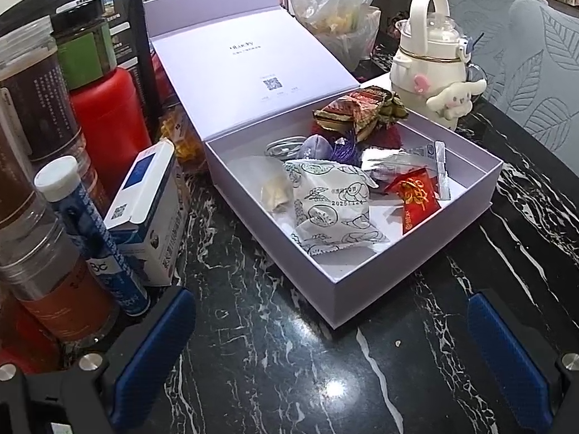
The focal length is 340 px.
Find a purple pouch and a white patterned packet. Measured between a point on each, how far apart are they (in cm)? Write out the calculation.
Purple pouch: pixel (325, 149), depth ≈ 32.4 cm
White patterned packet: pixel (330, 207), depth ≈ 26.7 cm
Offset across the image ≈ 5.3 cm
Depth offset = 32.4 − 26.7 = 5.7 cm
Total distance = √(offset across the image² + depth offset²) = √(5.3² + 5.7²) = 7.8 cm
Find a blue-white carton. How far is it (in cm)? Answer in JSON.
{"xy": [147, 205], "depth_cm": 24.2}
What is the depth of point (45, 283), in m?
0.171
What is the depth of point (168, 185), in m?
0.291
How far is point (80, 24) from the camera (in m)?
0.213
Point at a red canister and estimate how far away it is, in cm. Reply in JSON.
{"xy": [111, 118], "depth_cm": 26.8}
